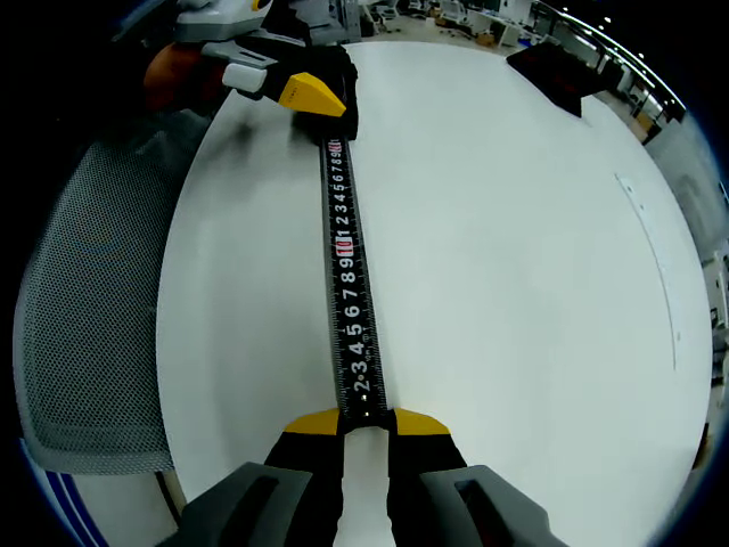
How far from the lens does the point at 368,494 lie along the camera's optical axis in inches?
4.24

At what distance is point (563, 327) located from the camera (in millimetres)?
131

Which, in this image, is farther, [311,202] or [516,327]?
[311,202]

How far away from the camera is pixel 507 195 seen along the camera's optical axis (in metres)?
0.163

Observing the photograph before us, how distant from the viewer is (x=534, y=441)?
0.110m

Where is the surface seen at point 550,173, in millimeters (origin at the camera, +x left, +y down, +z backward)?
(-189, -120, -172)

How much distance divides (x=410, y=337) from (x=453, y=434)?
0.066 meters

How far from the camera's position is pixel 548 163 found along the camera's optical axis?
0.177 m

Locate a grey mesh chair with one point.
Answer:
[92,309]

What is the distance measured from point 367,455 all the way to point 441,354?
0.074 metres

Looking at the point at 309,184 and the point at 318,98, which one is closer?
the point at 318,98

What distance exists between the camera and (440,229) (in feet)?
0.509

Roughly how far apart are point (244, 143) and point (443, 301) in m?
0.253

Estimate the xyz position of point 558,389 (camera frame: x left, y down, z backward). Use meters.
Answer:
(-0.135, 0.069, -0.119)

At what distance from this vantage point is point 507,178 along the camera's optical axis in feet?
0.553

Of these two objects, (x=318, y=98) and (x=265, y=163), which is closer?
(x=318, y=98)

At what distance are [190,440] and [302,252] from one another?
167mm

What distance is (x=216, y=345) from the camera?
0.139 m
